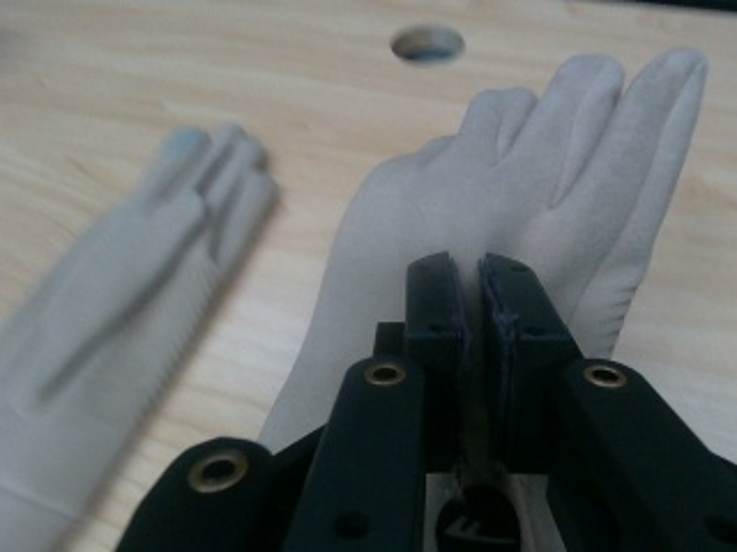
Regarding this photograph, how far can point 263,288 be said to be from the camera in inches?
9.06

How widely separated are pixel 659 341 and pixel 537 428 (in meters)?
0.147

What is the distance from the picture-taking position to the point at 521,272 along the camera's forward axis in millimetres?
94

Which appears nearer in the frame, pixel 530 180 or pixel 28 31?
pixel 530 180

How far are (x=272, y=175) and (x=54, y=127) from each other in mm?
150

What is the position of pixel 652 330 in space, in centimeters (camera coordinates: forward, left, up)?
(19.5, -11.7, -2.2)

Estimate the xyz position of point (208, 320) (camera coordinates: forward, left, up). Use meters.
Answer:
(0.223, 0.068, -0.019)

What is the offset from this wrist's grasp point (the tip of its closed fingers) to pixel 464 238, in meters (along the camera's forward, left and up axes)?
(0.002, -0.002, 0.015)

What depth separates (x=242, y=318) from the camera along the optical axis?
0.222 metres

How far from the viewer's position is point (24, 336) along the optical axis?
230 mm

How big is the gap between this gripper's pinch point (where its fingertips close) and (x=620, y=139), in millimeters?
56

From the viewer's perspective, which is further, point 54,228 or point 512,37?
point 512,37

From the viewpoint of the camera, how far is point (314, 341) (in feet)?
0.537

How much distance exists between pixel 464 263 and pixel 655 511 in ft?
0.231

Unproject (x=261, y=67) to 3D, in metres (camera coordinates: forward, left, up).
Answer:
(0.336, 0.069, 0.137)

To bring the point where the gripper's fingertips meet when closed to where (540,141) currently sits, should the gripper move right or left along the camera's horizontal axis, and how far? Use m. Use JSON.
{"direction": "right", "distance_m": 0.022}

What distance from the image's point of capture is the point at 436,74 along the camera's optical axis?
0.312 m

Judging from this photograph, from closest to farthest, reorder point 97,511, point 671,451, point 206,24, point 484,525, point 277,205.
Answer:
point 671,451
point 484,525
point 97,511
point 277,205
point 206,24

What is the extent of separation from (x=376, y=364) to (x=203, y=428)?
142 mm

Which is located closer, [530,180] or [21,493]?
[530,180]

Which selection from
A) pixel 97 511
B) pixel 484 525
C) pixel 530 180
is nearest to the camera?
pixel 484 525

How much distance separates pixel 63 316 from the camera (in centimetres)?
23.3

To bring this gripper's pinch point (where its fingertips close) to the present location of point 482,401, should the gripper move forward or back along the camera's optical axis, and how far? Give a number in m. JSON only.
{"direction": "back", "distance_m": 0.023}

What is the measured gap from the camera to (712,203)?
9.01 inches

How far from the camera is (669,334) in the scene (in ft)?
0.631

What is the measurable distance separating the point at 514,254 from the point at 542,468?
0.172 ft

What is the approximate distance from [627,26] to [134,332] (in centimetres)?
35.4
